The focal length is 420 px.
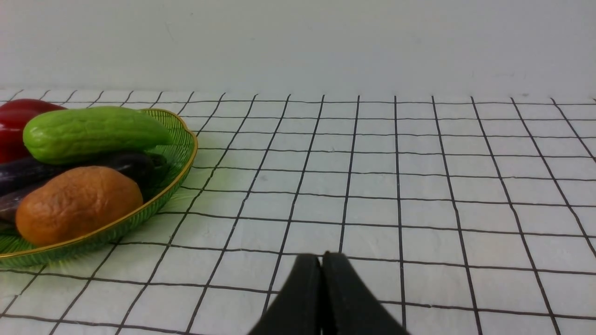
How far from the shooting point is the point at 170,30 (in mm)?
551

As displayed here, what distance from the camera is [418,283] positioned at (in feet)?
1.02

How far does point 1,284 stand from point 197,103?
1.060ft

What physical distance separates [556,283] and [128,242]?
337mm

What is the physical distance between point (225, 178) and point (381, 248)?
0.18 metres

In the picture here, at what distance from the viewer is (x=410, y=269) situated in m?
0.32

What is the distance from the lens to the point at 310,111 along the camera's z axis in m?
0.55

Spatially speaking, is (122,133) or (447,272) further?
(122,133)

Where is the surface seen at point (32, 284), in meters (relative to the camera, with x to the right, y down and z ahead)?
(-0.213, 0.085, 0.329)

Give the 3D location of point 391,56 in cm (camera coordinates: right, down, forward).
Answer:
(10.7, -15.1, 53.5)

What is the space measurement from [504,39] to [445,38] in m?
0.07

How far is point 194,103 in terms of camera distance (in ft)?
1.91

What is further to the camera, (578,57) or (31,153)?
(578,57)

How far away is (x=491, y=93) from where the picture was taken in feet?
1.80

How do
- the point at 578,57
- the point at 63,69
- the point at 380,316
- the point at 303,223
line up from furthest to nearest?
the point at 63,69 → the point at 578,57 → the point at 303,223 → the point at 380,316

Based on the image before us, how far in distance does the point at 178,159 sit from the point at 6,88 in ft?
1.28

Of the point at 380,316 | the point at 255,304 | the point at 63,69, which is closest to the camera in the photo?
the point at 380,316

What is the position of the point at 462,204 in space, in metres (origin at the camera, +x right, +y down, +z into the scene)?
(0.140, 0.026, 0.381)

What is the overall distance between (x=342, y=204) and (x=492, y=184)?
14.5 centimetres

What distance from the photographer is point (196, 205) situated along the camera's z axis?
15.71 inches

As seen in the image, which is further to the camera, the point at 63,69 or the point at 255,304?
the point at 63,69

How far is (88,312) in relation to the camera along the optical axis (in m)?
0.30

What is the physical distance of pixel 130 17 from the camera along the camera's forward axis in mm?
548
